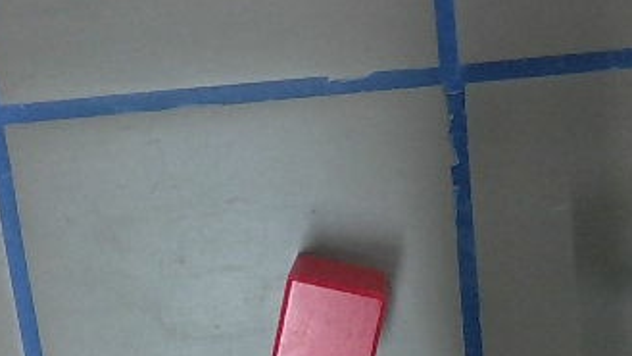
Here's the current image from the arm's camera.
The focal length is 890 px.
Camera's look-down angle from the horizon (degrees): 82
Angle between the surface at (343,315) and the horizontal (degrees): 3
